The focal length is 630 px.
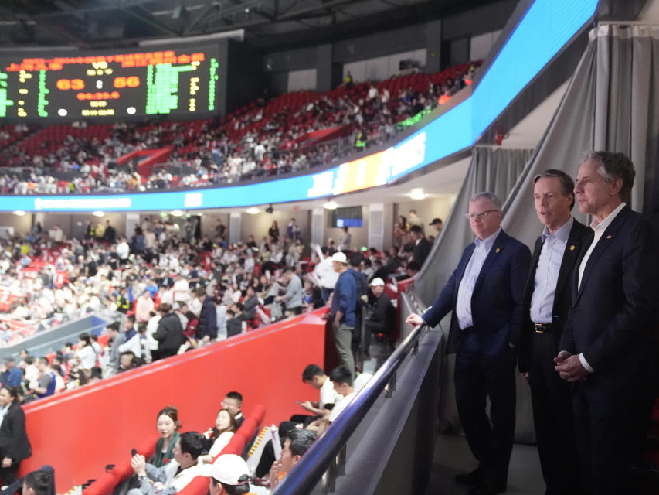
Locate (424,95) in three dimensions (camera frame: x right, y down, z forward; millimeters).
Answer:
(2977, -4755, 19751)

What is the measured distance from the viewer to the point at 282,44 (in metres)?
27.6

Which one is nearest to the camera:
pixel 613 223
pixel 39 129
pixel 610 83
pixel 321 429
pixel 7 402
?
pixel 613 223

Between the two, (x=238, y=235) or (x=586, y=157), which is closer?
(x=586, y=157)

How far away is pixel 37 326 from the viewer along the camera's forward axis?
43.3 feet

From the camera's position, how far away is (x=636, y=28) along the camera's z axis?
3249 mm

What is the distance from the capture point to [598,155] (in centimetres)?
223

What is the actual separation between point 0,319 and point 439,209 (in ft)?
36.3

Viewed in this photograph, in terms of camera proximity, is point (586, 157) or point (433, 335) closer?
point (586, 157)

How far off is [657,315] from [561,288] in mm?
465

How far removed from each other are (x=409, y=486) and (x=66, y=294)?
15704mm

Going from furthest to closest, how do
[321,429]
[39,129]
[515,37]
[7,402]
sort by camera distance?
1. [39,129]
2. [7,402]
3. [515,37]
4. [321,429]

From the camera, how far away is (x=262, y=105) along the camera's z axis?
27438 mm

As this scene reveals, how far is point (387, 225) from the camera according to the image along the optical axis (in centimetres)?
1851

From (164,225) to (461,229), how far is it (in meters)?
20.7

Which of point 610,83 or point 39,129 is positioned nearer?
point 610,83

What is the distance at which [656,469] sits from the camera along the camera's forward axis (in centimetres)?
198

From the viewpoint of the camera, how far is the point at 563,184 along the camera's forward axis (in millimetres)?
2592

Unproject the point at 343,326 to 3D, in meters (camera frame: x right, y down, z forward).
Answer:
(0.15, 0.86, 6.84)

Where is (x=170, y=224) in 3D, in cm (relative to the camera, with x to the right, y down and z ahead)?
(-654, -94, 2604)

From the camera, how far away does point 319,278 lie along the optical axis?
8791 millimetres

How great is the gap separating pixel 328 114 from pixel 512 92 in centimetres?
1881

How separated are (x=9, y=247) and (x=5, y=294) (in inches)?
386
